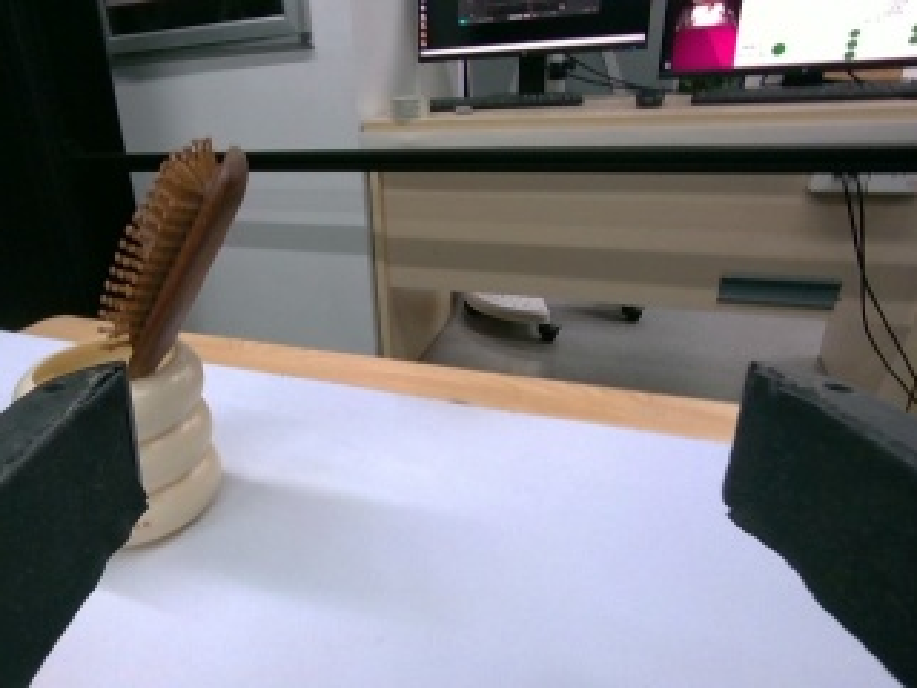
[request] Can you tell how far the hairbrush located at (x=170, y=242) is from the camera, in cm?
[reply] 29.6 cm
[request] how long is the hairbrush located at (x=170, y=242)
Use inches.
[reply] 4.3 in
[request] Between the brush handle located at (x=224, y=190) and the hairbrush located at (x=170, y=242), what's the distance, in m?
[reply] 0.037 m
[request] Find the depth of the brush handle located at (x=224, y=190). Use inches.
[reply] 11.4 in
